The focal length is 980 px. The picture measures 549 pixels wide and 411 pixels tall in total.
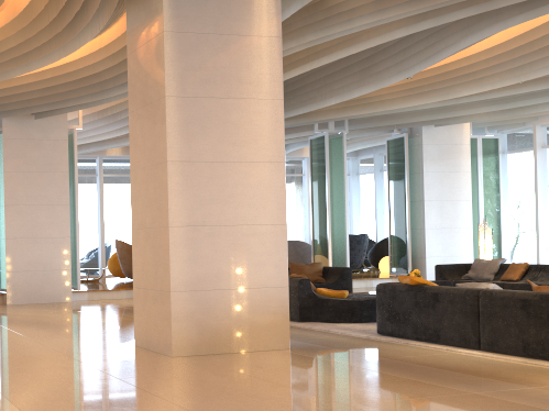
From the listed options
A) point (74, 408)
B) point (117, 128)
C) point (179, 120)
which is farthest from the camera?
point (117, 128)

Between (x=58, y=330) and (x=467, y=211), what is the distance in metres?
12.3

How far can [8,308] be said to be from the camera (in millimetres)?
17024

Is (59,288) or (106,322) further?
(59,288)

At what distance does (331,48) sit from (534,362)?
6167 millimetres

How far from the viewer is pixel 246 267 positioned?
9.59 meters

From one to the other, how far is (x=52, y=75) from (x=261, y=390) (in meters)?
9.83

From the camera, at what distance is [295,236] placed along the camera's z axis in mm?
29057

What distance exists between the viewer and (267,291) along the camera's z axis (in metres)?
9.68

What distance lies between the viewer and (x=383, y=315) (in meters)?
10.7

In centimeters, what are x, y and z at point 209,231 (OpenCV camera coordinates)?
(-63, 25, 944)

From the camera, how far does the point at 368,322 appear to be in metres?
12.5

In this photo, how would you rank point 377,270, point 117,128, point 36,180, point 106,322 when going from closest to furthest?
point 106,322 < point 36,180 < point 117,128 < point 377,270

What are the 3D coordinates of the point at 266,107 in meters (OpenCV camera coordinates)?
(-0.08, -0.98, 9.76)

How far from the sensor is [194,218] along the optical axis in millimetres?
9389

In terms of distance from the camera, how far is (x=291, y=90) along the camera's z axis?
18.4 metres

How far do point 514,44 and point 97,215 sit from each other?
48.2 feet

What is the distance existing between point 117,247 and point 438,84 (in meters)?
8.46

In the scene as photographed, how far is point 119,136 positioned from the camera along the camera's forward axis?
23394 mm

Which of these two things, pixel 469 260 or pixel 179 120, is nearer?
pixel 179 120

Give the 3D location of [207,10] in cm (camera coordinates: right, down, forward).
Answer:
(-66, -190, 954)

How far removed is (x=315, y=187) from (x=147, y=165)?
1225 centimetres

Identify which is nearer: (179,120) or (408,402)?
(408,402)
